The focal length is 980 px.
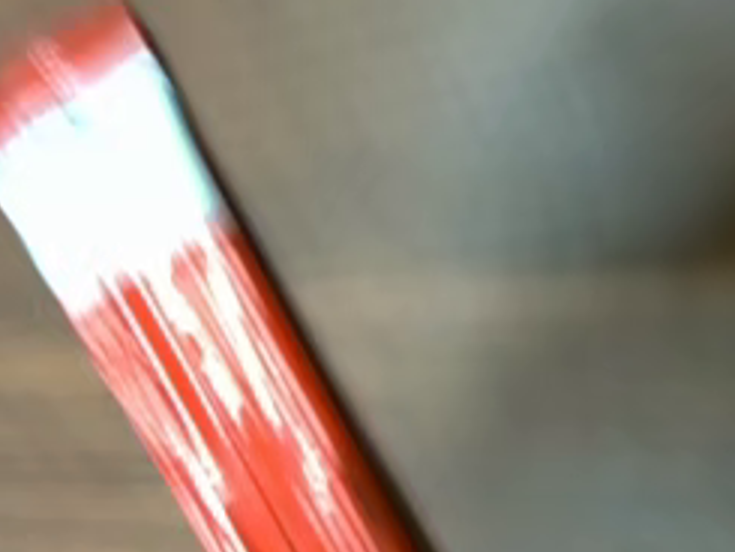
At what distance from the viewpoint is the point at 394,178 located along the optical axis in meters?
0.136

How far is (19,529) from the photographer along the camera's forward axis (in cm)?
17.1

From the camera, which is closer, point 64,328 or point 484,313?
point 484,313

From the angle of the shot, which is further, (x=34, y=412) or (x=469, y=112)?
(x=34, y=412)

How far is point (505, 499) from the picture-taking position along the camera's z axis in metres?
0.141

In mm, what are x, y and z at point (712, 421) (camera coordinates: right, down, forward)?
(46, 20, 129)

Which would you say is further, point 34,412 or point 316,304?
point 34,412

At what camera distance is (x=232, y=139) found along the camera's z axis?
0.142 metres

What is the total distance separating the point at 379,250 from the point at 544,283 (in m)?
0.024

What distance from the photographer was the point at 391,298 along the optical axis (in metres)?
0.140

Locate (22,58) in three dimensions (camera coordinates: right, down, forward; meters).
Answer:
(-0.052, -0.033, 0.150)

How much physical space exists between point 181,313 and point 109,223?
0.058 feet

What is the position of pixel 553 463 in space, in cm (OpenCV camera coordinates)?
(2.7, 2.7, 13.7)

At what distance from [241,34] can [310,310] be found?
40 millimetres

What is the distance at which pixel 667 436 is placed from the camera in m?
0.131

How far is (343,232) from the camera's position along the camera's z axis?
140 mm

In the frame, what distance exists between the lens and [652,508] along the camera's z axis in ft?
0.439

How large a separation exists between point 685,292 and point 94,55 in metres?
0.091

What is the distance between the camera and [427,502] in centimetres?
14.5

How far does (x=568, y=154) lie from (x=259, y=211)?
4.5 cm

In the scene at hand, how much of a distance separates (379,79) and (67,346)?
0.068 meters
